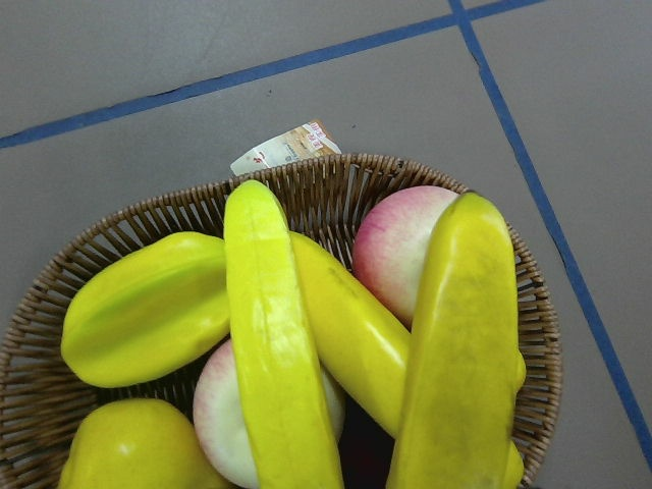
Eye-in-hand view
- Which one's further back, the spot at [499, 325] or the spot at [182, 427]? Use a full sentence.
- Ranking the spot at [499, 325] and the spot at [182, 427] by depth, the farther comes out as the spot at [182, 427].
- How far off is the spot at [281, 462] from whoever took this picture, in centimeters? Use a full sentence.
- The distance between the lens and the spot at [281, 462] is 18.5cm.
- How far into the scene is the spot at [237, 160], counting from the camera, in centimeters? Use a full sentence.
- From the viewpoint of this photo, the spot at [237, 160] is 31.8cm away.
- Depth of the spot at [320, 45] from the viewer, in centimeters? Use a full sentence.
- The distance between the lens and the spot at [320, 45] is 34.9cm.
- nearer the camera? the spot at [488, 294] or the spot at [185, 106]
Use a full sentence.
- Out of the spot at [488, 294] and the spot at [185, 106], closest to the camera is the spot at [488, 294].
